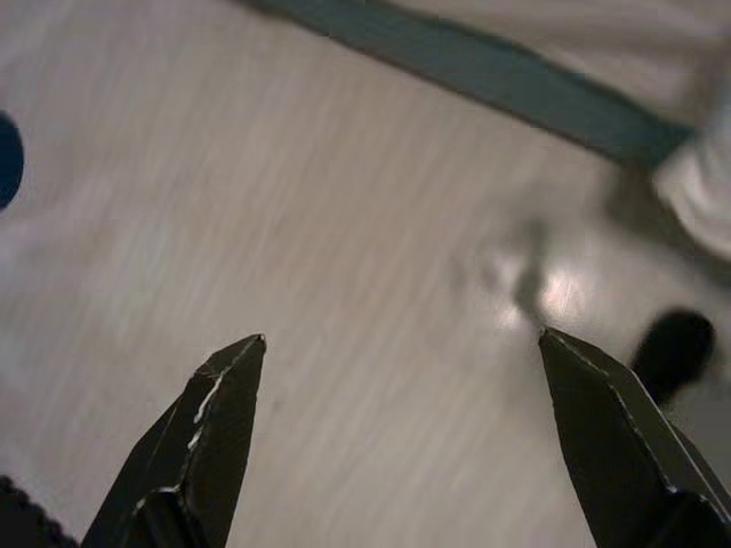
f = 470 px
Q: Which is closest to the camera between the pale wooden floor located at x=287, y=230 and pixel x=520, y=330?
A: Pixel x=520, y=330
Q: Compare the depth of pixel x=291, y=206 and pixel x=525, y=296. Which is farther?
A: Pixel x=291, y=206
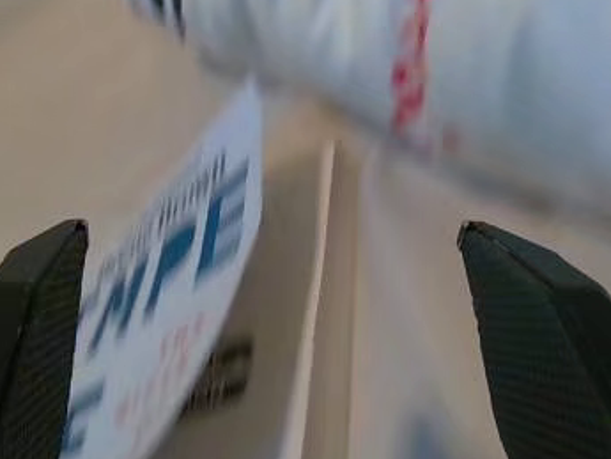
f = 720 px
Q: Which is closest to the camera between pixel x=587, y=100 and pixel x=429, y=126?
A: Pixel x=587, y=100
Q: Compare the depth of pixel x=371, y=369 and pixel x=215, y=169. Which is farther?
A: Pixel x=215, y=169
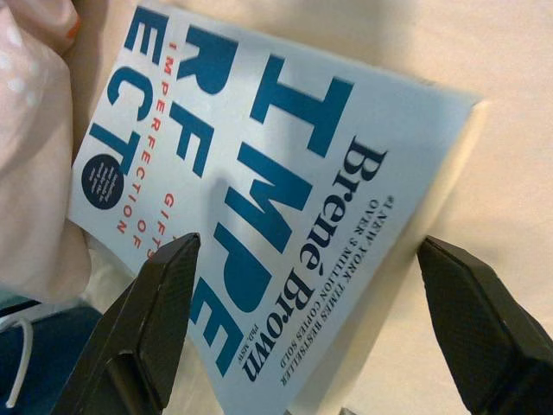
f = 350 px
Q: Which is closest to the camera between pixel x=154, y=189 and the book located at x=259, y=198?
A: The book located at x=259, y=198
Q: Compare the depth of pixel x=89, y=174 and pixel x=231, y=31. Which is farther?
A: Pixel x=89, y=174
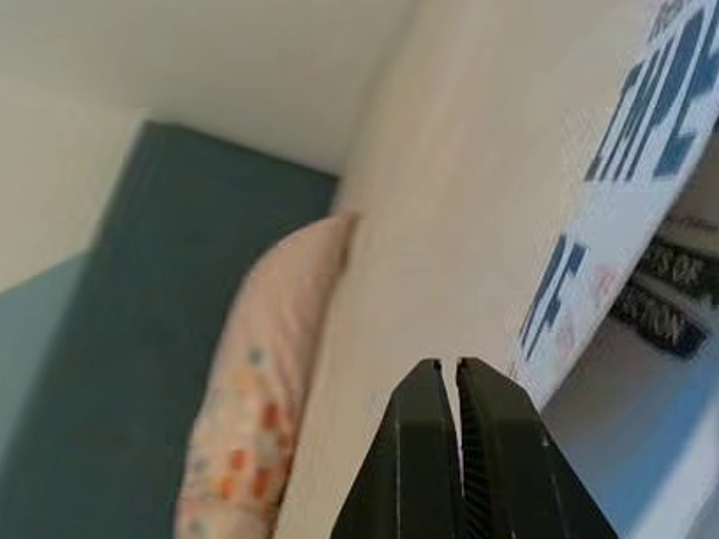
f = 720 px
Q: Which is closest to the camera between pixel x=575, y=504 and the dotted pink pillow located at x=247, y=446?
A: Pixel x=575, y=504
Q: Compare the depth of pixel x=487, y=416 and pixel x=254, y=372. Which is farther?
A: Pixel x=254, y=372
